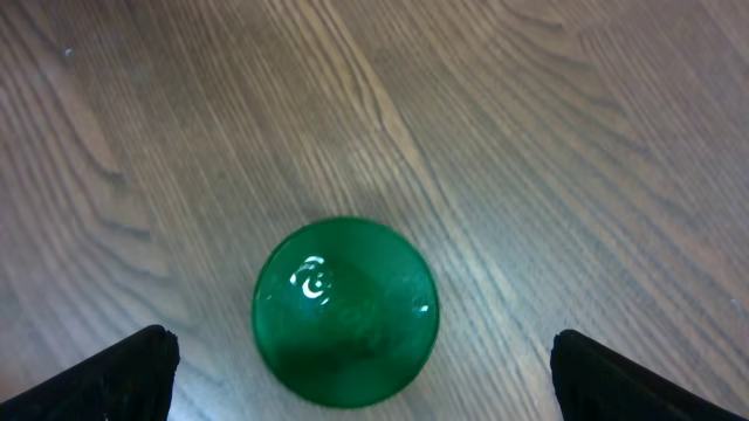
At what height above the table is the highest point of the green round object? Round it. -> About 9 cm.
